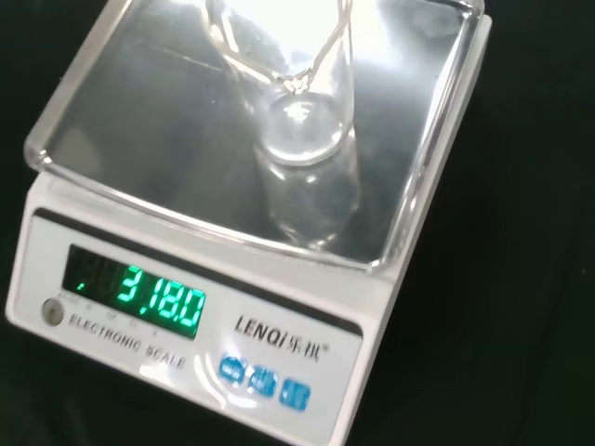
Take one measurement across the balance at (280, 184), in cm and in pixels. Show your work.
Physical size ≈ 18.7 cm
Opposite edges: (50, 102), (417, 234)
Size in the image = √((417 − 50)² + (234 − 102)²) = 390 px
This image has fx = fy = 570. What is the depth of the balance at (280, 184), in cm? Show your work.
Distance = focal length × physical size / size in the image = 570 × 18.7 / 390 = 27.3 cm
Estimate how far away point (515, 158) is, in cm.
32.9
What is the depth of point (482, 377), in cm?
28.8
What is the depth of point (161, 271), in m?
0.28
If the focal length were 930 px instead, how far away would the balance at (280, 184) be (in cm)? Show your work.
Distance = focal length × physical size / size in the image = 930 × 18.7 / 390 = 44.6 cm
